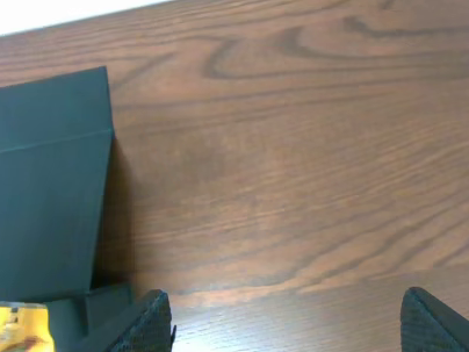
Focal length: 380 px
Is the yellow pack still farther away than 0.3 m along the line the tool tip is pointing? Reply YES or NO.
NO

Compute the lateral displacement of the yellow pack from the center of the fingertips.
Left by 0.226 m

